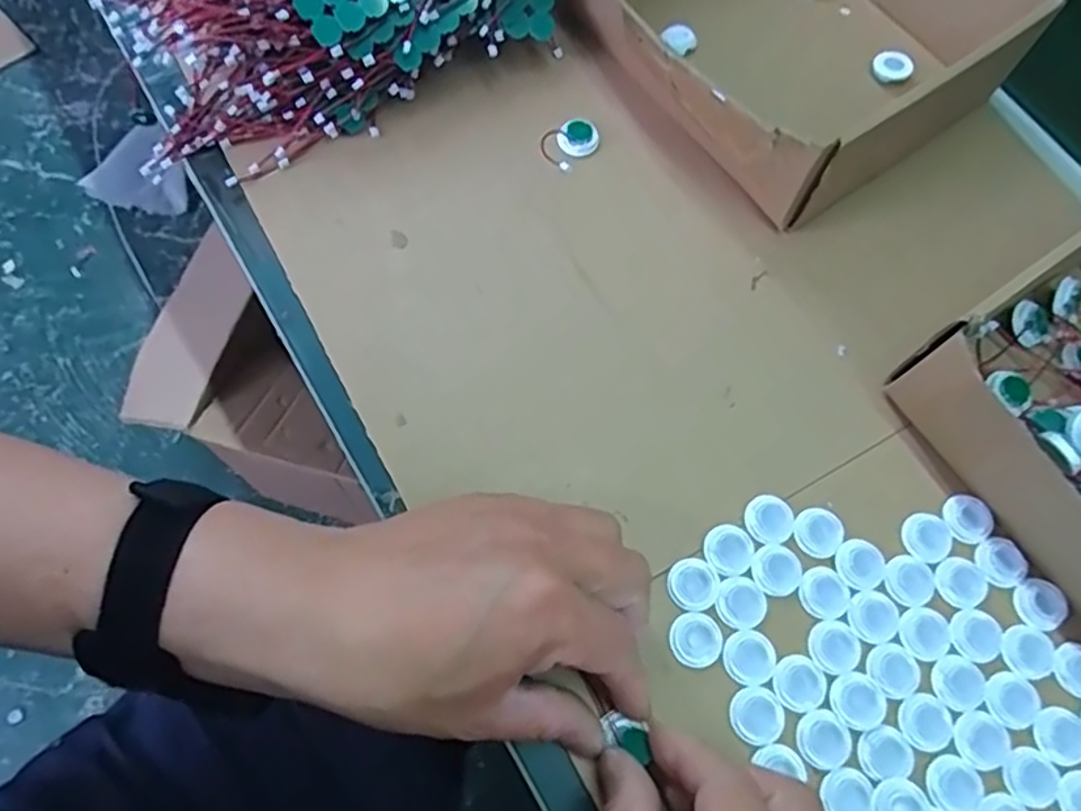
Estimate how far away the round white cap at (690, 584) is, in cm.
33.4
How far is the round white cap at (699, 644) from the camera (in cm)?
32.6
